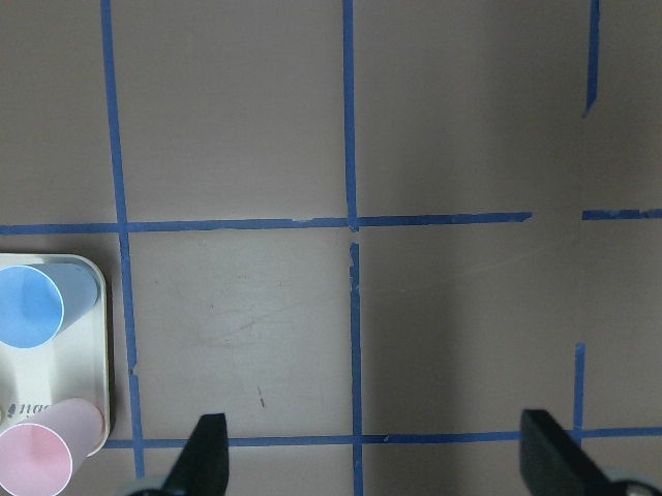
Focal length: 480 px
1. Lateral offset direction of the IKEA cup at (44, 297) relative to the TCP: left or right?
Left
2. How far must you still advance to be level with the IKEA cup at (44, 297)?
12.8 inches
